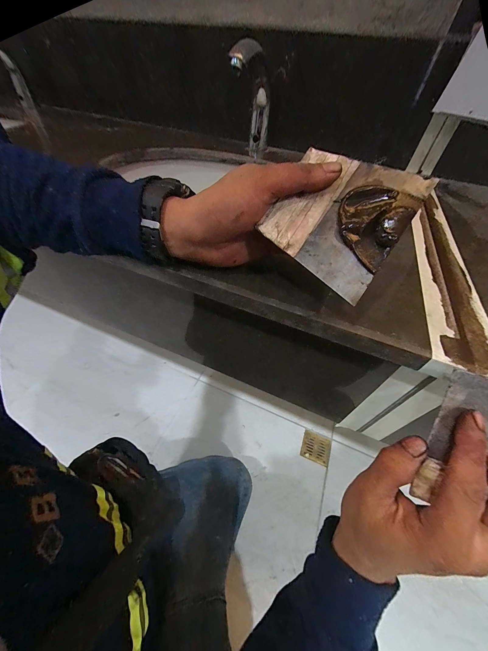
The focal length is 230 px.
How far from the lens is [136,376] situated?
3.312ft

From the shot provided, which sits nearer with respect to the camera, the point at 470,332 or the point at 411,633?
the point at 470,332

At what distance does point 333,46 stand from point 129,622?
0.99 m

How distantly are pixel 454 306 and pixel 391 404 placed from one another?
12.3cm

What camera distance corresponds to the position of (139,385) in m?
0.99

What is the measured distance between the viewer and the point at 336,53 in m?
0.50

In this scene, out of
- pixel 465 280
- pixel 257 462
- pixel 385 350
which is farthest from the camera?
pixel 257 462

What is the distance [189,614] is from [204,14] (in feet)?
3.20

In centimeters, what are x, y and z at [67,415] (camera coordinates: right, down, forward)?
(-67.8, 34.4, 88.5)

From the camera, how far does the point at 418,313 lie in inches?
8.42

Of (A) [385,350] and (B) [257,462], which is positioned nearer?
(A) [385,350]

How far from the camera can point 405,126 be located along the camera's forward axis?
0.52 meters

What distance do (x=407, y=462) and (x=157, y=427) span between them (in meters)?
0.91

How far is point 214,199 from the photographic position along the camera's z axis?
176 mm

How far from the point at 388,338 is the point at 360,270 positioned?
6.6cm

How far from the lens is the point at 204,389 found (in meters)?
1.01

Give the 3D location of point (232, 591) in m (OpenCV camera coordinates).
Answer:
(-0.031, 0.703, 0.611)

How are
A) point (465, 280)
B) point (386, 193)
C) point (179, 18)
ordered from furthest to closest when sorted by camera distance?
1. point (179, 18)
2. point (465, 280)
3. point (386, 193)

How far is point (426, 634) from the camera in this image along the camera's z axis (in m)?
0.59

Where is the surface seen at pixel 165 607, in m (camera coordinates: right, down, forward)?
(-0.118, 0.424, 0.348)

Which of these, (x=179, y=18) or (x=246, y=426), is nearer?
(x=179, y=18)

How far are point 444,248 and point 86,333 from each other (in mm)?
1363

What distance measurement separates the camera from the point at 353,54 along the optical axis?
0.50 meters
